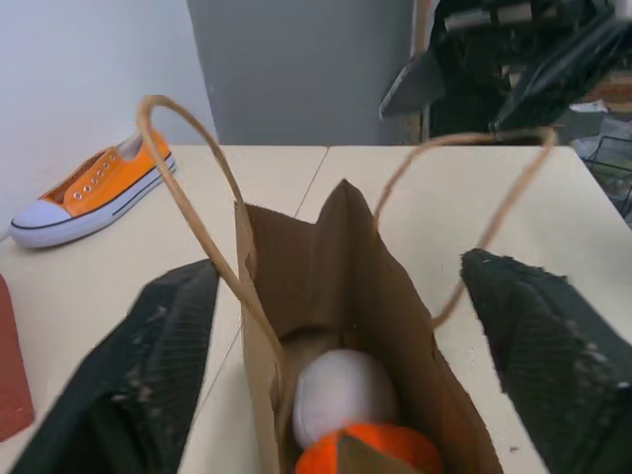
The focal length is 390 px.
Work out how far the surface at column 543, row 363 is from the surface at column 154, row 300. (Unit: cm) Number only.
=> 7.3
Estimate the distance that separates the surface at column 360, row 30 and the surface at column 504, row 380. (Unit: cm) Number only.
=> 90.5
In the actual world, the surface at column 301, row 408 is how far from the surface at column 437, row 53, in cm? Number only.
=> 22.2
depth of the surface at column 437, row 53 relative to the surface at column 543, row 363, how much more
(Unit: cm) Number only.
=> 14.6
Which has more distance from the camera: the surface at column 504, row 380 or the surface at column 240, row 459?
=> surface at column 240, row 459
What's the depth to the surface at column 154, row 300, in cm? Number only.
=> 7.4
